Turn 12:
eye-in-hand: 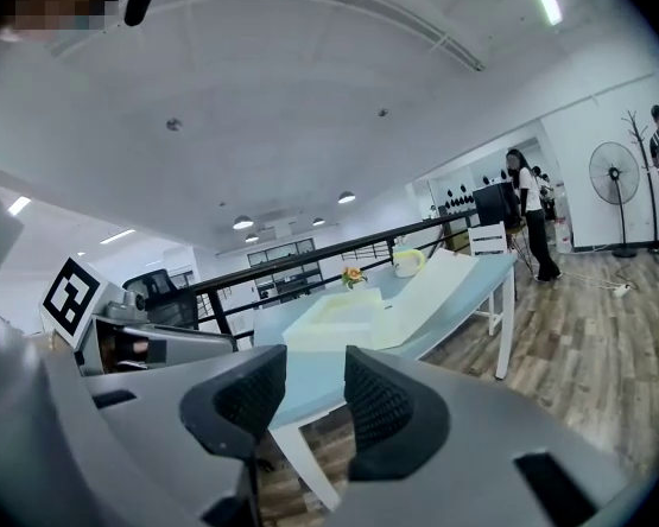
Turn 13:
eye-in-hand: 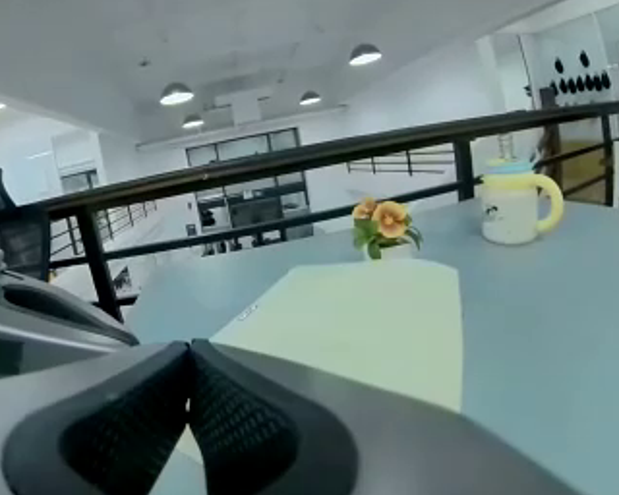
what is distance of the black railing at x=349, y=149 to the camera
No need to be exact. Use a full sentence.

Relative to the camera, the black railing at x=349, y=149 sits at a depth of 0.9m.

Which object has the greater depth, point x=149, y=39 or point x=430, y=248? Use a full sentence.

Looking at point x=149, y=39 and point x=430, y=248, the one further back is point x=149, y=39.

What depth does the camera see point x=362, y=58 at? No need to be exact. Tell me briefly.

The depth of point x=362, y=58 is 4.3m.

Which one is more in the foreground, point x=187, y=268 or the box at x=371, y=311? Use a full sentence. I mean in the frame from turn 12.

From the camera's viewpoint, the closer of point x=187, y=268 and the box at x=371, y=311 is the box at x=371, y=311.

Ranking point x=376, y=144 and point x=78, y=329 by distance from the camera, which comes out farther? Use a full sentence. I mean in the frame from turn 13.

Between point x=376, y=144 and point x=78, y=329, the more distant from the lens is point x=376, y=144.

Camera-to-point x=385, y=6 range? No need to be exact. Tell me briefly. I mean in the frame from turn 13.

Point x=385, y=6 is at a depth of 4.1m.

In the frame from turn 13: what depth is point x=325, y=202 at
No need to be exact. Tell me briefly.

Point x=325, y=202 appears at a camera distance of 7.4m.

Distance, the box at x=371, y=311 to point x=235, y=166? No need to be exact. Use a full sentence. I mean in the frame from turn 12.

Measured point to point, the box at x=371, y=311 and point x=235, y=166 are 4.0m apart.

